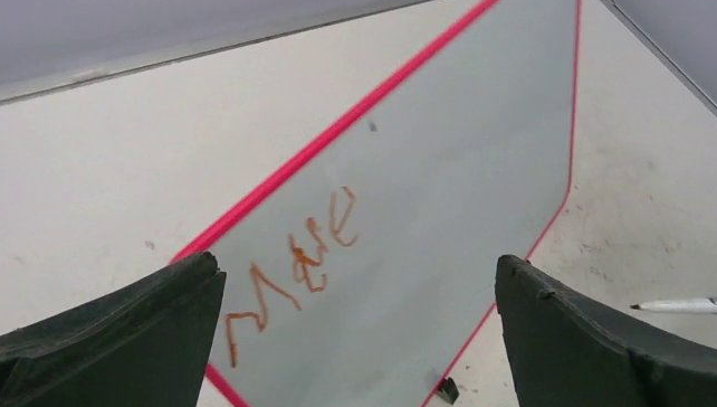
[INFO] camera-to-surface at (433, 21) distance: 73 cm
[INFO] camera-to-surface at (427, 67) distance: 29 cm
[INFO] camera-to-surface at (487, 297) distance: 48 cm
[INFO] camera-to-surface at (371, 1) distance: 74 cm
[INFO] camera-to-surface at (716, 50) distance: 76 cm
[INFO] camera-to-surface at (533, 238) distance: 54 cm
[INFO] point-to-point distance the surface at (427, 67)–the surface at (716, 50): 74 cm
